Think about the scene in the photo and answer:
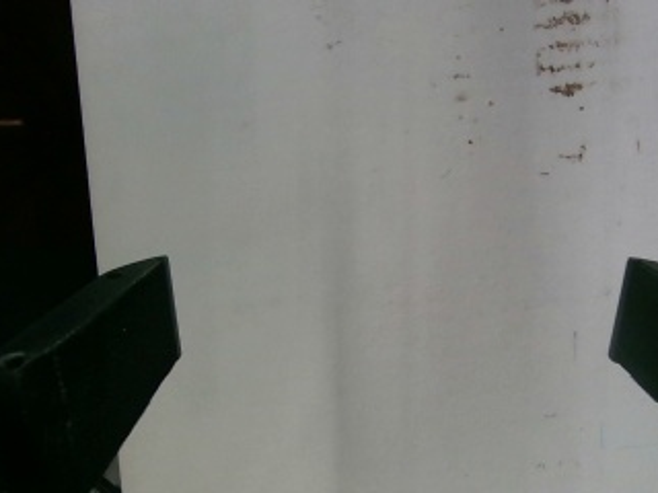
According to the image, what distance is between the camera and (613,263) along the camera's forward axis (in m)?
0.22

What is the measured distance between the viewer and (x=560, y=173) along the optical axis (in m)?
0.22

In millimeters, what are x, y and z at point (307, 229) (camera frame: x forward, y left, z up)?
(221, 10, 9)

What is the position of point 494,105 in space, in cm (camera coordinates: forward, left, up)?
(21.8, -8.2, 7.0)

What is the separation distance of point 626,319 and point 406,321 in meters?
0.14

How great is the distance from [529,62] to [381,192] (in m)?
0.10

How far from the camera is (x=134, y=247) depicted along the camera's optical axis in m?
0.22

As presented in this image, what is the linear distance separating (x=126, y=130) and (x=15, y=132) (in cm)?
6.0

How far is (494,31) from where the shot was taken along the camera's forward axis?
0.708ft

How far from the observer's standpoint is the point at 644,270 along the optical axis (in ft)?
0.27

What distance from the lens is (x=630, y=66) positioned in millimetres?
217

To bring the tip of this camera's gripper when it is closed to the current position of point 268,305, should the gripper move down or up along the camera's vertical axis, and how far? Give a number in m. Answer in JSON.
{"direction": "down", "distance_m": 0.023}

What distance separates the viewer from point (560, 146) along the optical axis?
21.9 cm

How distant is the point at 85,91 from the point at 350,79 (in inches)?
5.00

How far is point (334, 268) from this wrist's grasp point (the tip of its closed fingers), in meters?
0.11

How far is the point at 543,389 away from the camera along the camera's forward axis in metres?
0.23

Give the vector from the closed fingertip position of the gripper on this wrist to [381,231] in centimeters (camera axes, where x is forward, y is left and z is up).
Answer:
(11.0, -1.2, 1.4)

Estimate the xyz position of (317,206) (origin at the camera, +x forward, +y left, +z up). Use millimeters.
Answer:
(221, 5, 20)

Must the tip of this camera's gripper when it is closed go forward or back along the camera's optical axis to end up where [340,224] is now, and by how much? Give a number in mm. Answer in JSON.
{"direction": "forward", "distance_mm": 110}

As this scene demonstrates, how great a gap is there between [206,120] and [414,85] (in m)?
0.10

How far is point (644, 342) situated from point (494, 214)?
0.472ft

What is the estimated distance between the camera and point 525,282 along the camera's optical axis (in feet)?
0.73
